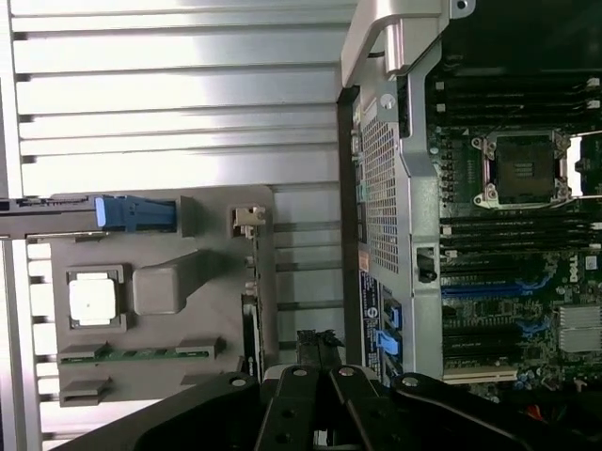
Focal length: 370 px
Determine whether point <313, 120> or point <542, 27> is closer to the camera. point <542, 27>
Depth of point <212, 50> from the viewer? around 36.3 cm
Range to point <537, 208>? around 35.8 cm
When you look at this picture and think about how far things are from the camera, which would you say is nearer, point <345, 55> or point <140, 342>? point <345, 55>
